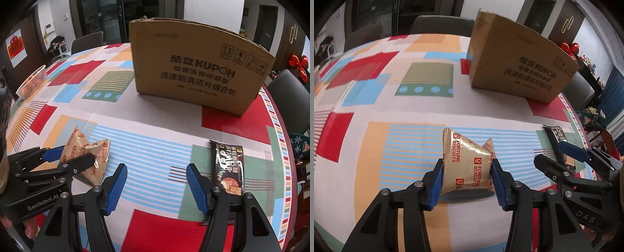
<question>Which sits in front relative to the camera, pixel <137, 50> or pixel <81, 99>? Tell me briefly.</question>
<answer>It's pixel <137, 50>.</answer>
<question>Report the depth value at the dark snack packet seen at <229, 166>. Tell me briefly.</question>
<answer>Estimated at 5.4 inches.</answer>
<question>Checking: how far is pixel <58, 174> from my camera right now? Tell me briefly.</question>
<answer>Around 3.0 inches.</answer>
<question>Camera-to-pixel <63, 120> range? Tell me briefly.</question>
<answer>The camera is 8.2 inches from pixel <63, 120>.</answer>
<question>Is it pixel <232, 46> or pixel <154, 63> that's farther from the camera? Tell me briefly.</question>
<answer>The farther one is pixel <154, 63>.</answer>
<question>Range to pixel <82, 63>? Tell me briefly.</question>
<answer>Looks like 15.8 inches.</answer>
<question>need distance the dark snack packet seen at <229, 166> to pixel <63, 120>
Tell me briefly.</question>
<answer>12.9 inches or so.</answer>
